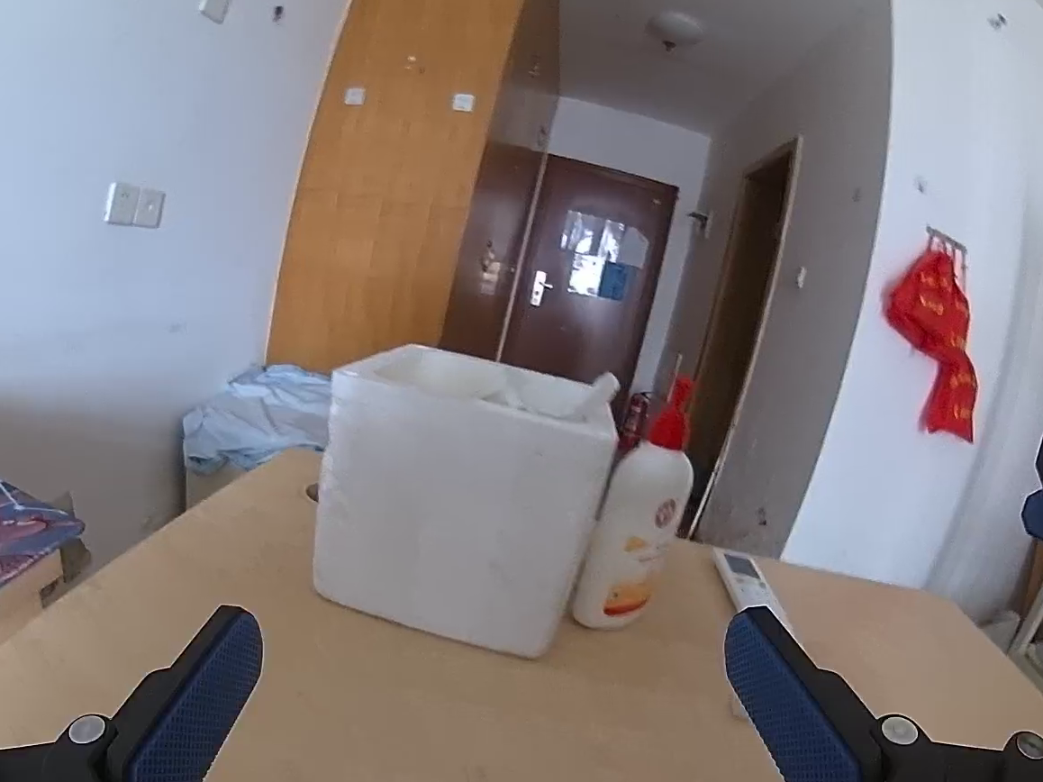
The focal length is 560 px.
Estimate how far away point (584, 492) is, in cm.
31.7
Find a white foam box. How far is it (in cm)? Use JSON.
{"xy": [455, 506], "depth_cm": 33.1}
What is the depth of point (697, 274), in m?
3.42
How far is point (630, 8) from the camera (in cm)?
206.1
